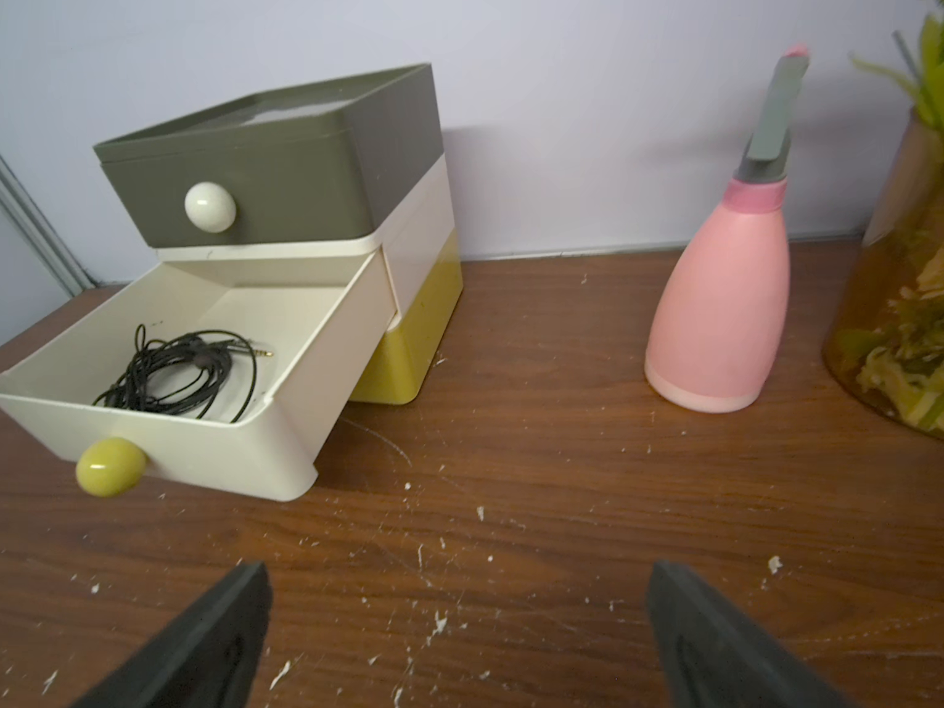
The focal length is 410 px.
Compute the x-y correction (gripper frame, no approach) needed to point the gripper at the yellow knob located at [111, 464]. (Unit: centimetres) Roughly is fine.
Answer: Left by 18 cm, down by 6 cm.
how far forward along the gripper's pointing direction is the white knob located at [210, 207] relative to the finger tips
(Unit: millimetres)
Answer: 218 mm.
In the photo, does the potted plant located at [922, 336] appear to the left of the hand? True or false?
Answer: False.
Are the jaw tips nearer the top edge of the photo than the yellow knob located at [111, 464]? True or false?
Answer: False.
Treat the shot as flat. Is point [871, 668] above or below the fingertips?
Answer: Below.
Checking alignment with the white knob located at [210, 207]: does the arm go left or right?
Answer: Left.
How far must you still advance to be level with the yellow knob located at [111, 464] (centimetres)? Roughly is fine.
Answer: 11 cm.
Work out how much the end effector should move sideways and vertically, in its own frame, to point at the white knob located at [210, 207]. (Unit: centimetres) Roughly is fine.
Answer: Left by 15 cm, up by 5 cm.
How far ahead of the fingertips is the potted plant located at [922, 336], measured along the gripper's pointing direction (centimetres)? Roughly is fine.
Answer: 18 cm.
